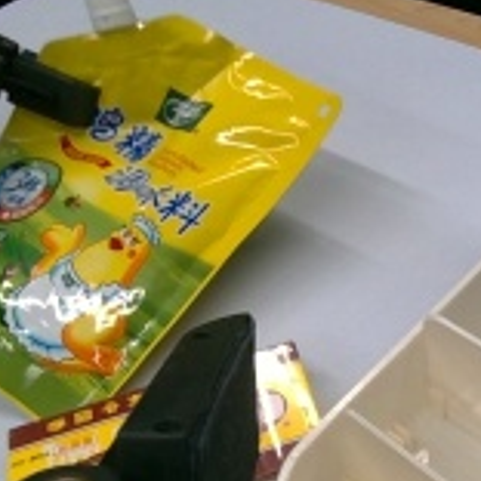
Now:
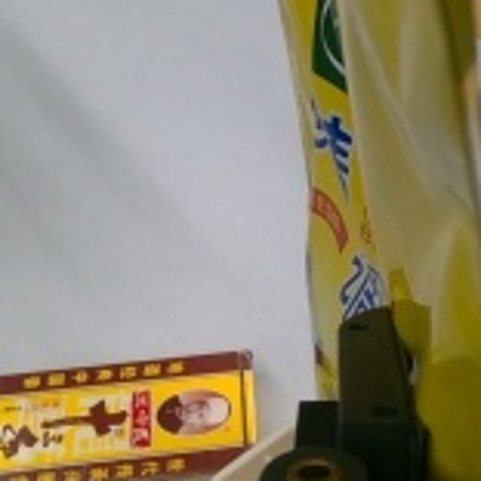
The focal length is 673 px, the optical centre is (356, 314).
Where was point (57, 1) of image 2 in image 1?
hidden
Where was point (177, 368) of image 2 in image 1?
hidden
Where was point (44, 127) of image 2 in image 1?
hidden
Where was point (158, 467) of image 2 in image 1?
hidden
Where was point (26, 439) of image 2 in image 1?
out of view
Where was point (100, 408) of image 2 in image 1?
hidden
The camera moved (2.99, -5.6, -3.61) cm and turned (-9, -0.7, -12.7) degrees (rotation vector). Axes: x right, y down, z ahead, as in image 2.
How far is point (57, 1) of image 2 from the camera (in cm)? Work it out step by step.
Match in image 1: hidden, so can't triangulate
Estimated depth ≈ 49.0 cm
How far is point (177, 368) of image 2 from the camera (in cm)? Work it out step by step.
Match in image 1: hidden, so can't triangulate
Estimated depth ≈ 31.1 cm
